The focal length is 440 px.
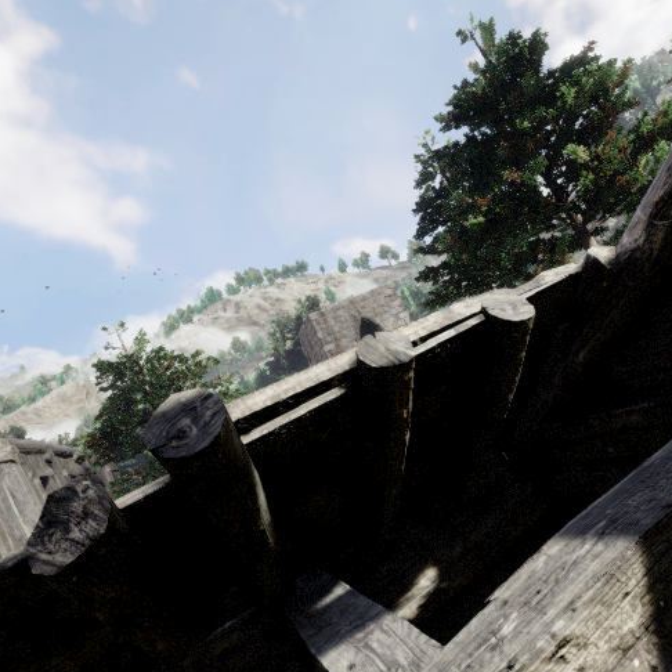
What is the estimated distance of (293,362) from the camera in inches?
2570

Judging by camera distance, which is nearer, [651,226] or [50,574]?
[50,574]

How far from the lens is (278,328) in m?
66.1

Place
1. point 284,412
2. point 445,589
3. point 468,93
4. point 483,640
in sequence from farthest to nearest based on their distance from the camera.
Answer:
point 468,93, point 445,589, point 284,412, point 483,640

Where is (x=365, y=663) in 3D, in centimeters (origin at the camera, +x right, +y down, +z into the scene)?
(13, 130, 178)

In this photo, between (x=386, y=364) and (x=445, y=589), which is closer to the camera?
(x=386, y=364)

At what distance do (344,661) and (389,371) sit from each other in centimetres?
122

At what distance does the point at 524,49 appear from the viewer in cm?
795

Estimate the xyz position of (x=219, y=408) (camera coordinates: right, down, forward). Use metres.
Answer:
(-0.40, 0.25, 1.60)

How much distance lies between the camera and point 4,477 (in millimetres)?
10566

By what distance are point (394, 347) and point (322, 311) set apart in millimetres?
24593

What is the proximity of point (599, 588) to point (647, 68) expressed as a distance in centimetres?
10092

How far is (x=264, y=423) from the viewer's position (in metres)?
2.11

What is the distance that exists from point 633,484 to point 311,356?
27299 millimetres

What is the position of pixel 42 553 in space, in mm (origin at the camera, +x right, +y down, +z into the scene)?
(-928, 692, 1514)

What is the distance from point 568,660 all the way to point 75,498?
1715 mm

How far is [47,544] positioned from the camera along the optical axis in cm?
154

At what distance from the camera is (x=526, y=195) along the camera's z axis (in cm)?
835

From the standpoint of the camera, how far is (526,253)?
415 inches

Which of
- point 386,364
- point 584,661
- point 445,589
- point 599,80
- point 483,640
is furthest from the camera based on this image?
point 599,80

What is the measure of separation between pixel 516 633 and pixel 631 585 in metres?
0.45

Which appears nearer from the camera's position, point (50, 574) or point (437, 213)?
point (50, 574)

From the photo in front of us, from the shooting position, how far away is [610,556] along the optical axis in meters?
1.53
